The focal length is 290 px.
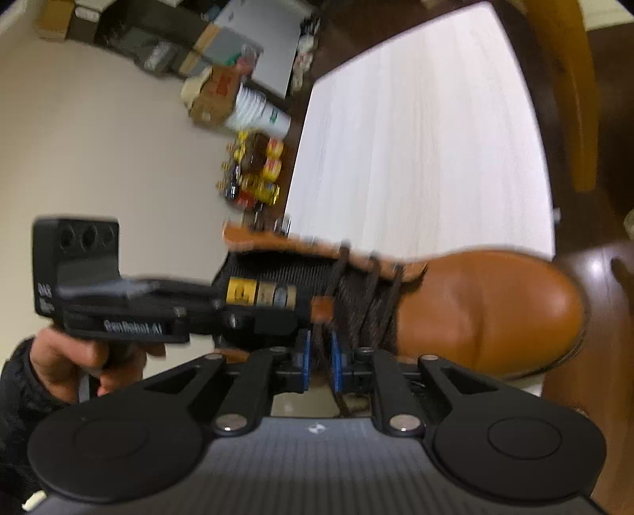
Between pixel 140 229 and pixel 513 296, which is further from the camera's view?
pixel 140 229

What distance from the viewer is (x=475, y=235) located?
246 millimetres

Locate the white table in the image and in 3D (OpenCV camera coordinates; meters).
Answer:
(416, 138), at (0.116, -0.158, 0.320)

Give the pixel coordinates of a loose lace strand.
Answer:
[323, 352]

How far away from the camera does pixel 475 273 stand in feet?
0.623

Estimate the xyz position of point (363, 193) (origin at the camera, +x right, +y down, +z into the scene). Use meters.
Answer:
(0.055, -0.096, 0.369)

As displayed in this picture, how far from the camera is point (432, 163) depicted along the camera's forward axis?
11.75 inches

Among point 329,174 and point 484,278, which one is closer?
point 484,278

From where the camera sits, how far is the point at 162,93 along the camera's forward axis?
61.16 inches

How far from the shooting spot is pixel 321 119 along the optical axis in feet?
1.606

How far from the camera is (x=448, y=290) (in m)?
0.194

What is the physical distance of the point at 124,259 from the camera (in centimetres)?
136.7

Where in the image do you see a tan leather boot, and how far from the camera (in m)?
[495, 305], 0.171 m

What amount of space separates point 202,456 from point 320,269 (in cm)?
15.5

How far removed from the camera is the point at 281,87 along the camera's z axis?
1887 mm

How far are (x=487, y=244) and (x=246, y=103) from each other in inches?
74.67

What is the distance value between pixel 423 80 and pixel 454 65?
2.01 inches

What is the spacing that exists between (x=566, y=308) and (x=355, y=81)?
18.71 inches

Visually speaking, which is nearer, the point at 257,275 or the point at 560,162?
the point at 257,275

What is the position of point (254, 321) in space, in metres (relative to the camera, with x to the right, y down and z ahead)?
(-0.042, 0.033, 0.178)
